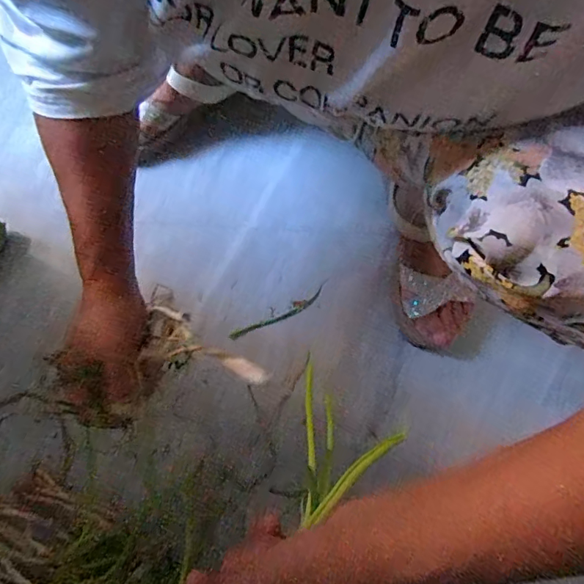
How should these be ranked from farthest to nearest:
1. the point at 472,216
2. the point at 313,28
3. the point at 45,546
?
1. the point at 45,546
2. the point at 472,216
3. the point at 313,28

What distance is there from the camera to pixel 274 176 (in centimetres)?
62.5

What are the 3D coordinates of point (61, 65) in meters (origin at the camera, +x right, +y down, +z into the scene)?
(-0.164, -0.161, 0.329)

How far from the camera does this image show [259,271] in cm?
59.8

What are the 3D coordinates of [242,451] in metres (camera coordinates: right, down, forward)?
(-0.058, 0.188, 0.544)

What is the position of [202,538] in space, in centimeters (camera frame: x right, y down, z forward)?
(-9.8, 27.2, 51.0)

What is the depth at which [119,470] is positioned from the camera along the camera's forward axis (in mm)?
529

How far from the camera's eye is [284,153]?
0.628m

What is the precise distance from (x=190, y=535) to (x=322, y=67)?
49.1 cm

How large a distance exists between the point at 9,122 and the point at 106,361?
46.4 centimetres

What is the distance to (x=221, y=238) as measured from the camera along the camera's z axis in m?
0.609

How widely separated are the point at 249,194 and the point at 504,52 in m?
0.470

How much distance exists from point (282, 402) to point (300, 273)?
0.163 m

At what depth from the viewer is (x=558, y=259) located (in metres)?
0.197

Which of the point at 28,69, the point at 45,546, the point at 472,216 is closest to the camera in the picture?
the point at 472,216

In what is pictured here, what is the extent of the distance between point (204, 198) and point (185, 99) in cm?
12.7

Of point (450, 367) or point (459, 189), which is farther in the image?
point (450, 367)

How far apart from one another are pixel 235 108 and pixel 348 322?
12.67 inches

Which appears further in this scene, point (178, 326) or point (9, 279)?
point (9, 279)

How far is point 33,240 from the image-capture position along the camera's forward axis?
1.980ft

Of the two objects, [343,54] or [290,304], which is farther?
[290,304]

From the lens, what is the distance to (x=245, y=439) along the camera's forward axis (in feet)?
1.799

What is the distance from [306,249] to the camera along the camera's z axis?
60.2 cm
